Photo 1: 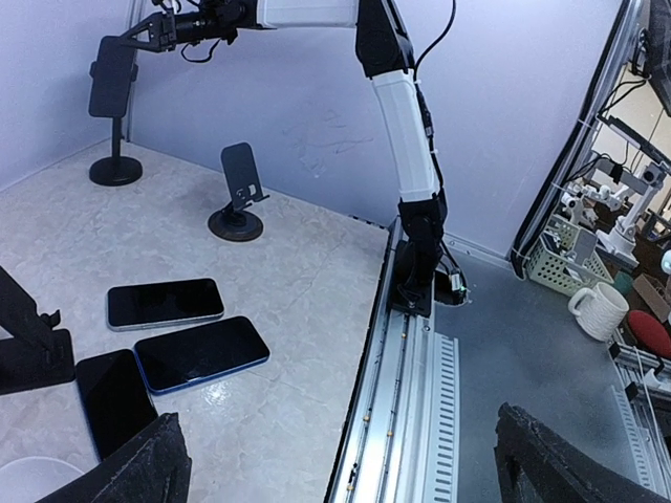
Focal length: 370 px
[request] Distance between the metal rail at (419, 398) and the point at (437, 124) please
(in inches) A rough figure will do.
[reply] 21 in
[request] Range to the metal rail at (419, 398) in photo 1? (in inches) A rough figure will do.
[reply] 16 in
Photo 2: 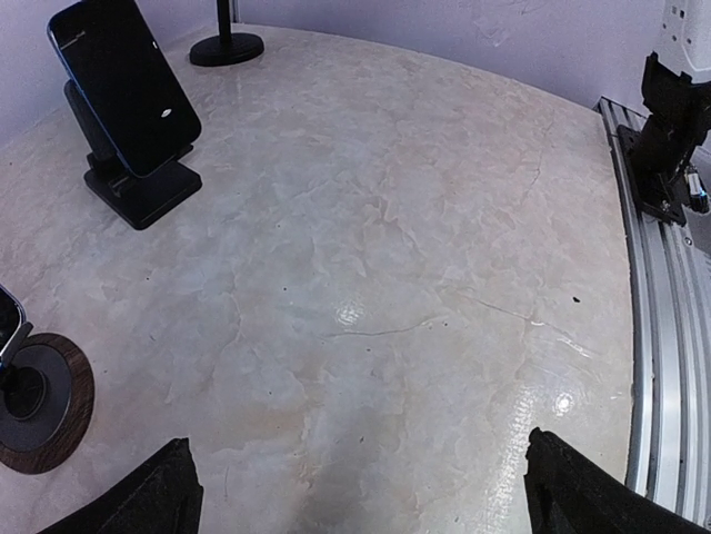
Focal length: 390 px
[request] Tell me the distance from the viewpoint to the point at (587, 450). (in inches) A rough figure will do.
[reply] 7 in
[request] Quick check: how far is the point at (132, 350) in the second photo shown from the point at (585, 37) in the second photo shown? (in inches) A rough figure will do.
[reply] 28 in
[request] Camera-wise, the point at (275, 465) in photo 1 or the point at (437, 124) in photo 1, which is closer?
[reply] The point at (275, 465) in photo 1
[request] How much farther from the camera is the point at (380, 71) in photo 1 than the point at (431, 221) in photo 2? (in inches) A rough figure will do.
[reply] 7 in
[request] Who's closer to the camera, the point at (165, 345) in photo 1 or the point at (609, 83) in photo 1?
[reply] The point at (165, 345) in photo 1
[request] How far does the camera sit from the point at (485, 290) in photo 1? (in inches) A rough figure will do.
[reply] 26 in
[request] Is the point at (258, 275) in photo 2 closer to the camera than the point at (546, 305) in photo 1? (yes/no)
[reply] Yes
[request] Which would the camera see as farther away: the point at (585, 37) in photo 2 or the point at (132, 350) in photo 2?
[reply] The point at (585, 37) in photo 2
